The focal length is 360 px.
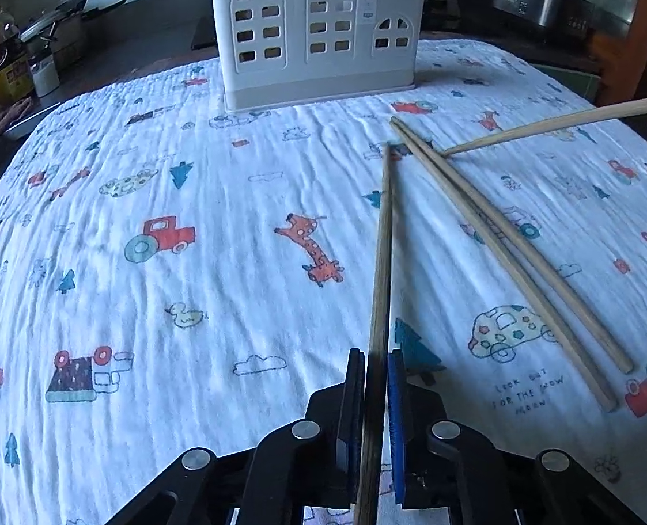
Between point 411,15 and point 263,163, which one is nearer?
point 263,163

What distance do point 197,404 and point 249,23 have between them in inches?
10.90

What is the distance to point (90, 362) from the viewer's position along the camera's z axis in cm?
14.1

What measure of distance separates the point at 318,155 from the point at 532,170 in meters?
0.159

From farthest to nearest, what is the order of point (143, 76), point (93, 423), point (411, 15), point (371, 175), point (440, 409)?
point (143, 76), point (411, 15), point (371, 175), point (93, 423), point (440, 409)

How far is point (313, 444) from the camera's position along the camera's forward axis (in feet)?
0.248

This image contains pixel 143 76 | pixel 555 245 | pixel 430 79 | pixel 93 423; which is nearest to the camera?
pixel 93 423

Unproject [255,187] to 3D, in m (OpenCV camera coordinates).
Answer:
(-0.043, -0.046, 0.218)

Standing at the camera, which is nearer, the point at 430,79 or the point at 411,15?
the point at 411,15

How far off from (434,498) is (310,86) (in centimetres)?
32.0

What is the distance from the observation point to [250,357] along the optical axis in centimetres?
14.3

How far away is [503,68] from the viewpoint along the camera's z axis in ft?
1.368

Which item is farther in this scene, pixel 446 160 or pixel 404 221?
pixel 446 160

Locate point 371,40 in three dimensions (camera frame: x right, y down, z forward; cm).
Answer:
(3.6, -20.4, 27.8)

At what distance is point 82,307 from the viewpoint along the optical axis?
0.531 ft

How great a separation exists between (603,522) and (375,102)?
33.2 cm

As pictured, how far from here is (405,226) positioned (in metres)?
0.189

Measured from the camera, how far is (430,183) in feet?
0.700

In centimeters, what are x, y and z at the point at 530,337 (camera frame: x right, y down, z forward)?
(9.3, 3.4, 13.9)

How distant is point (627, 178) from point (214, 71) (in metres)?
0.483

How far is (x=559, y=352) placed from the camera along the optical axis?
0.434ft

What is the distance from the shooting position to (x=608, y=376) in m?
0.119

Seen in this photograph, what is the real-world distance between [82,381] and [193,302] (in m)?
0.071
